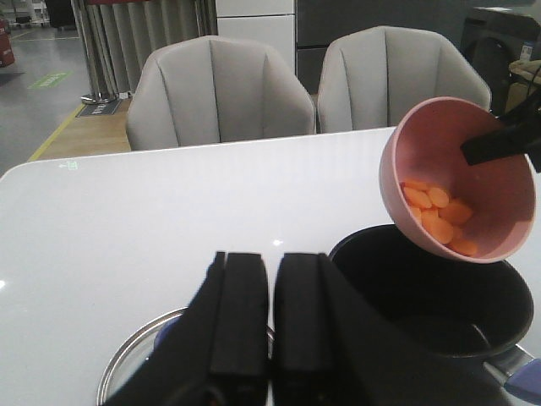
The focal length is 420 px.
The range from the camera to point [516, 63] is 182.7 centimetres.
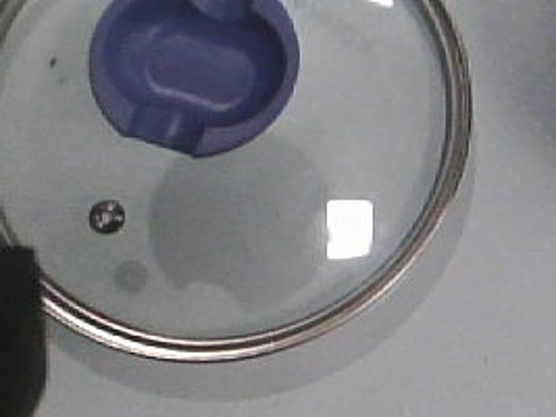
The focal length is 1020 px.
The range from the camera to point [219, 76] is 30.4 centimetres.
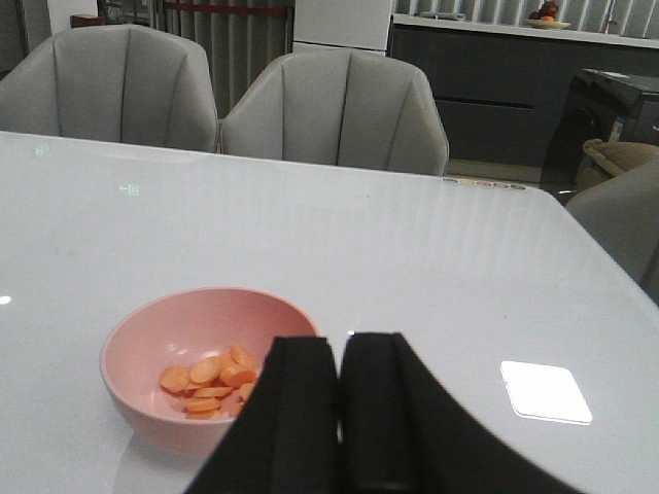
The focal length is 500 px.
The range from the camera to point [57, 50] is 110.7 centimetres.
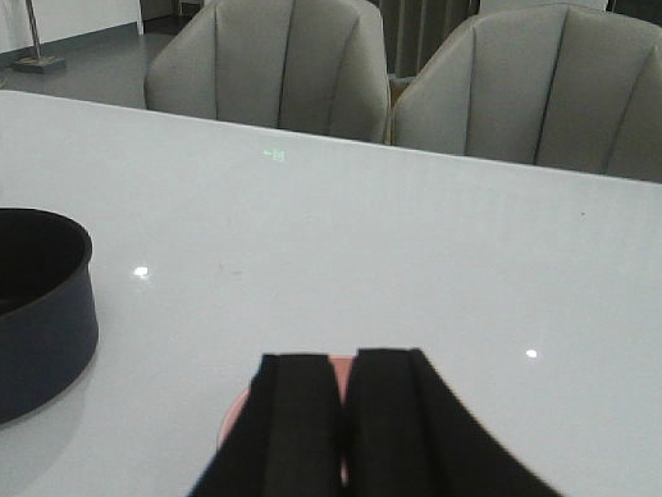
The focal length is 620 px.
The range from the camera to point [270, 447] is 9.0 centimetres.
